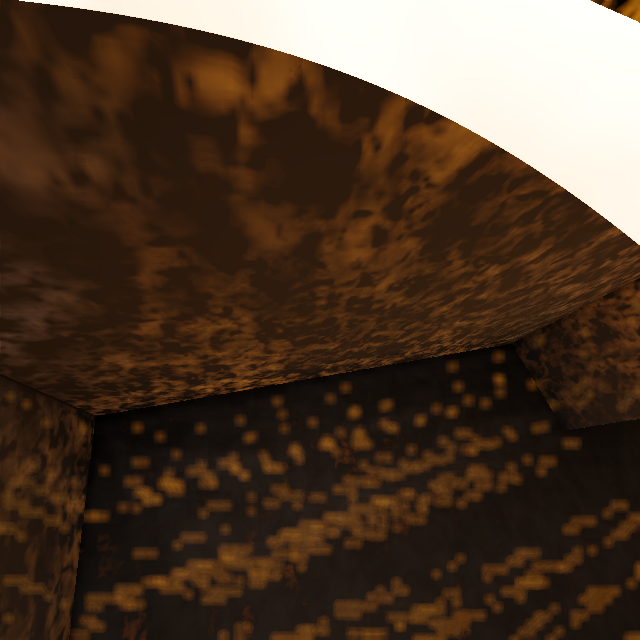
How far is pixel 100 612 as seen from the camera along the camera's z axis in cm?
45.5

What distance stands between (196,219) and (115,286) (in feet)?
0.392

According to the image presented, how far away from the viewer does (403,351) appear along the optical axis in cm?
72.9

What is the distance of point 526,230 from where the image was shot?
14.19 inches

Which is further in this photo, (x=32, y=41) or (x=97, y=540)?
(x=97, y=540)

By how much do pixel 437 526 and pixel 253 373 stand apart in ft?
1.820

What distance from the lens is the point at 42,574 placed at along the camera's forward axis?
0.393 m

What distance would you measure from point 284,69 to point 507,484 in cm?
96.1

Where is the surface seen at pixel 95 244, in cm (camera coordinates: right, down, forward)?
(-18.3, -6.2, 22.3)

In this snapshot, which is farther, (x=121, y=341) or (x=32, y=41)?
(x=121, y=341)

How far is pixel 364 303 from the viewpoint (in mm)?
431

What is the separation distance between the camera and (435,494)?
0.670 meters

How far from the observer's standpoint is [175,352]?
42.1 centimetres

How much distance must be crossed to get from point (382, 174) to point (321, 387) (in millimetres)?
591

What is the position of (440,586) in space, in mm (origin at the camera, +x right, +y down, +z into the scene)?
(256, 565, 581)

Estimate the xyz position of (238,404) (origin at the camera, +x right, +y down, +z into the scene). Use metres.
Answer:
(-0.198, 0.205, 0.666)

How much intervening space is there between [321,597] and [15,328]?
2.173ft

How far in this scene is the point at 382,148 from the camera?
21.1 centimetres

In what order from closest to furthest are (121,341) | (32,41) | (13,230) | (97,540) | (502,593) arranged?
(32,41)
(13,230)
(121,341)
(97,540)
(502,593)

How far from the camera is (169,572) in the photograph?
0.497 meters

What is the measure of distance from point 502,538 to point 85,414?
38.27 inches

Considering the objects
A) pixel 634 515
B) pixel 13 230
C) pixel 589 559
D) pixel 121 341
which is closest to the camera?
pixel 13 230

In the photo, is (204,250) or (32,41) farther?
(204,250)
